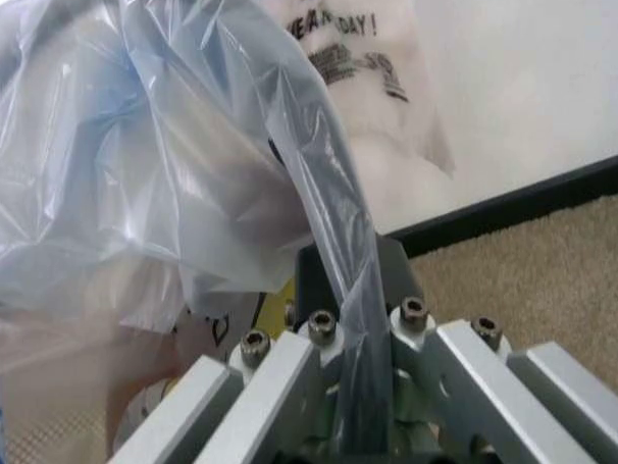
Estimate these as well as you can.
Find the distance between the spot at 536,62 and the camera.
Looks like 38.3 cm.

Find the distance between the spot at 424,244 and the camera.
Looks like 55.2 cm.

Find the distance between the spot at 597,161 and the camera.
Looks like 44.4 cm.

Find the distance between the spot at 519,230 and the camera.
Looks like 50.0 cm.

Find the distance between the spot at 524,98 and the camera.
Looks like 40.8 cm.

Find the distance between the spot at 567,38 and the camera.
Looks like 36.6 cm.

